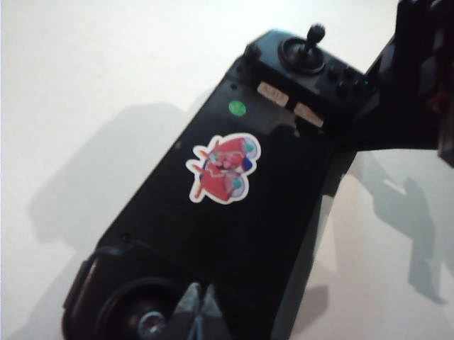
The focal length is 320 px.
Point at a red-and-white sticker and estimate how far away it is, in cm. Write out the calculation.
Position in the image: (223, 167)
Edge pixels: (188, 168), (255, 168)
Apparent size = 255 - 188 = 67 px
Physical size: about 3.5 cm
Depth = focal length * physical size / apparent size = 320 * 3.5 / 67 = 16.7 cm
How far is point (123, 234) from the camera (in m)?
0.133
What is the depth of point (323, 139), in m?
0.189
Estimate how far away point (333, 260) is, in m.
0.192
